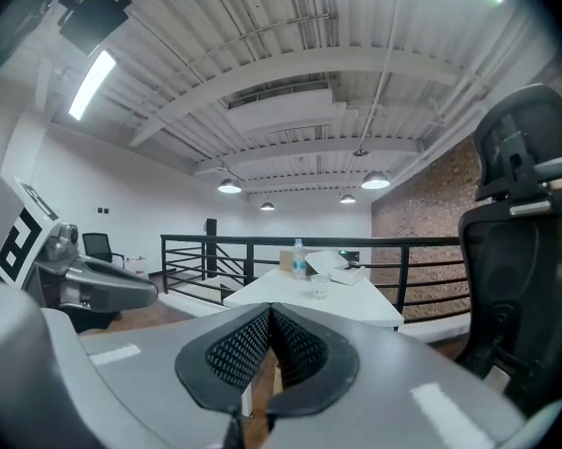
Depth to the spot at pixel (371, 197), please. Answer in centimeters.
570.6 centimeters.

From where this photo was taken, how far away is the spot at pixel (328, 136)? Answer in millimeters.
2835 millimeters.

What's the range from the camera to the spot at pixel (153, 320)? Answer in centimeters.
118.7 centimeters.

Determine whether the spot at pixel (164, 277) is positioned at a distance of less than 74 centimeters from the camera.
No.

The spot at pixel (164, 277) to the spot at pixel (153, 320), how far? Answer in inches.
26.7 inches.

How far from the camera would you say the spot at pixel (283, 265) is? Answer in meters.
0.990 meters.

